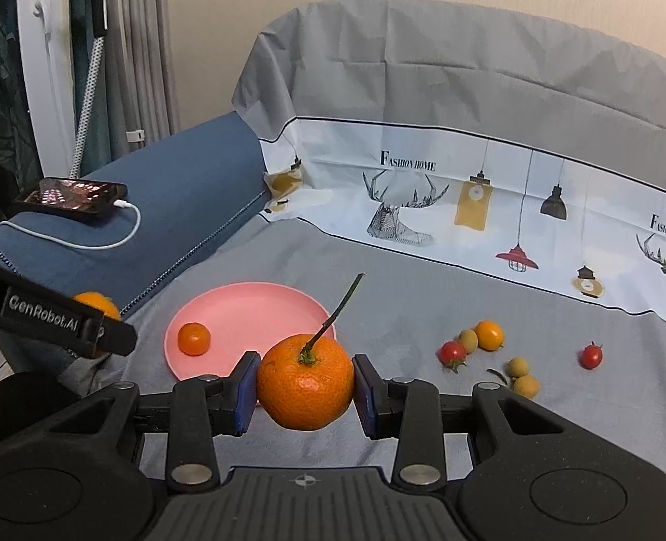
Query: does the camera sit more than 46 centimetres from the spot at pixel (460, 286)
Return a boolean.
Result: true
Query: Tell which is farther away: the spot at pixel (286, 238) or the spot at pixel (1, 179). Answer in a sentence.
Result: Seen from the camera, of the spot at pixel (286, 238) and the spot at pixel (1, 179) the further one is the spot at pixel (1, 179).
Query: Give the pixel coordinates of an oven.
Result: I don't see the oven anywhere in the frame.
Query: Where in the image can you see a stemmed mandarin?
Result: (306, 381)
